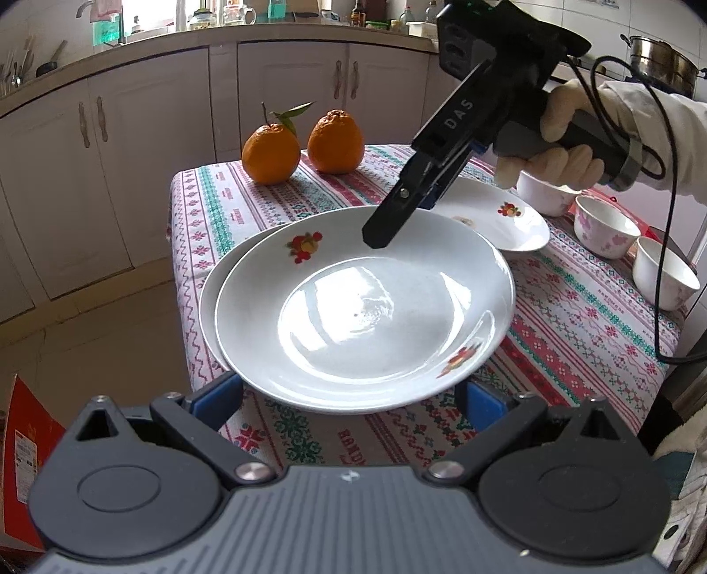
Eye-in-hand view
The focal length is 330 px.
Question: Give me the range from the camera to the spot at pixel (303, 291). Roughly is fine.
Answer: 22 cm from the camera.

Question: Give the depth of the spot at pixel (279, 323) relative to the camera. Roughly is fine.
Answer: About 21 cm from the camera.

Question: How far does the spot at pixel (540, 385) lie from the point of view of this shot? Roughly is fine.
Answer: About 20 cm.

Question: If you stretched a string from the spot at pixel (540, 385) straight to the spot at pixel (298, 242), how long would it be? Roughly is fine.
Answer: The distance is about 20 cm.

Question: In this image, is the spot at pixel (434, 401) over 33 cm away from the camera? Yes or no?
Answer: No.

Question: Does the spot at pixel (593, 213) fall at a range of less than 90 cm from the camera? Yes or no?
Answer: Yes.

